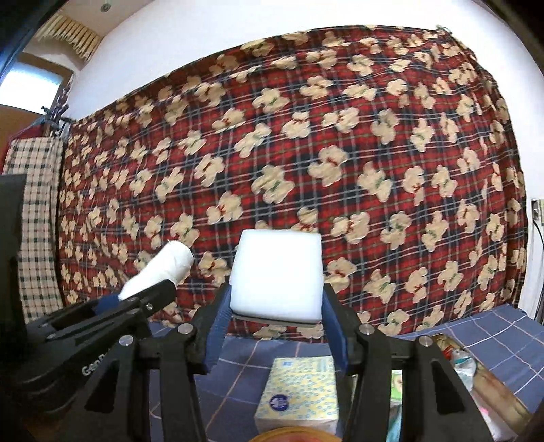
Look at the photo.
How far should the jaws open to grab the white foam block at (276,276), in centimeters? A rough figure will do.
5 centimeters.
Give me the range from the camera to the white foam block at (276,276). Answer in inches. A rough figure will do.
5 inches.
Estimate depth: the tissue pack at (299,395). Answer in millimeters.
193 millimeters.
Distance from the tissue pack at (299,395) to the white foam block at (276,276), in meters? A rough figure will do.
0.19 meters.
